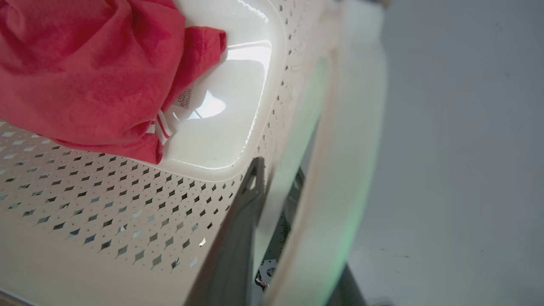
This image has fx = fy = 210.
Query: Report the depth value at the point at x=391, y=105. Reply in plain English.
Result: Looks like 423 mm.
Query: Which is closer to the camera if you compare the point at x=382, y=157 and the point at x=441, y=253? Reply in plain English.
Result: Going with the point at x=382, y=157.
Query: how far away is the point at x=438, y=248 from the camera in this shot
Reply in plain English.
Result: 520 mm from the camera.
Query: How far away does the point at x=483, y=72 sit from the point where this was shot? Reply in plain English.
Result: Looks like 393 mm.
